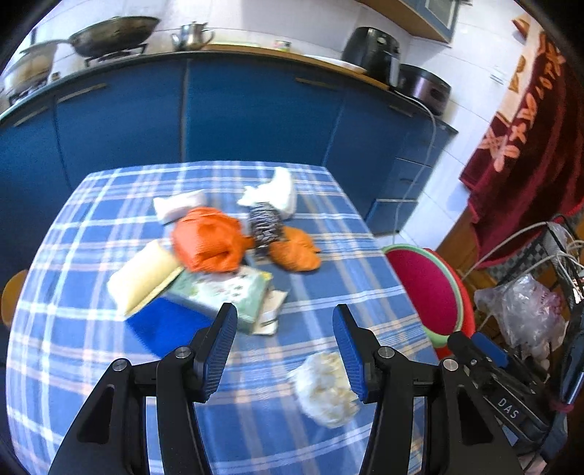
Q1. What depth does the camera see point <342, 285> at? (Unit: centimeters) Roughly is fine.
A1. 27

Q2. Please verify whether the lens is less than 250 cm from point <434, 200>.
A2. Yes.

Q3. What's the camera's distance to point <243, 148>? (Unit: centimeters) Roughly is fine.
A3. 60

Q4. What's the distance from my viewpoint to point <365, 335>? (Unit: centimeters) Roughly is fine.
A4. 9

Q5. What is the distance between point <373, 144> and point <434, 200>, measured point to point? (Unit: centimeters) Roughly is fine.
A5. 61

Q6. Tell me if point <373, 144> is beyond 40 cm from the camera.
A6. Yes.

